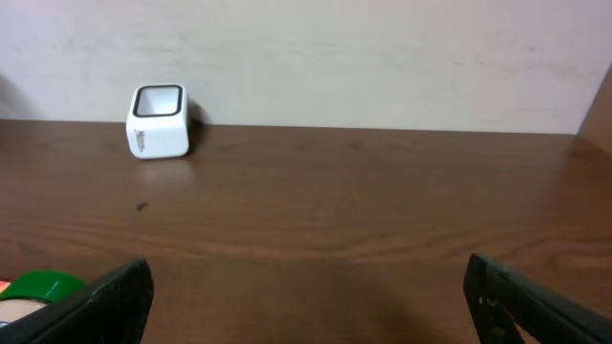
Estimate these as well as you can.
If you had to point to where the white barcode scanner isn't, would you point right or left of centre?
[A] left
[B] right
[B] right
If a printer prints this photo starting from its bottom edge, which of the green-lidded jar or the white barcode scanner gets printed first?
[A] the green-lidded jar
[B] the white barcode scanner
[A] the green-lidded jar
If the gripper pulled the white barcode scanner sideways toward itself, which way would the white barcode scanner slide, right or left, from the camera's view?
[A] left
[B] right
[B] right
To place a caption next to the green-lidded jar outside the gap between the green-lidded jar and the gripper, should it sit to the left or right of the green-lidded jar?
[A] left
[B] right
[A] left
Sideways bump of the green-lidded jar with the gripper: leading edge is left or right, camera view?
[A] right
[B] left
[B] left
